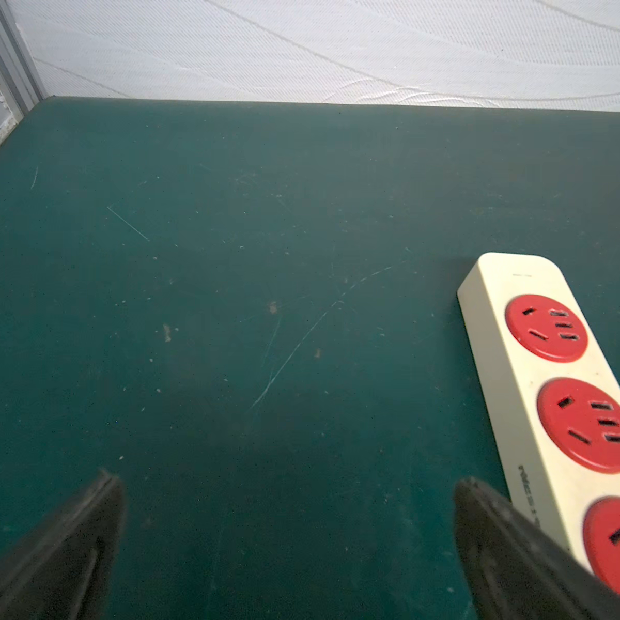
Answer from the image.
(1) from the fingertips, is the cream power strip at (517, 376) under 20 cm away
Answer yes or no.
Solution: Yes.
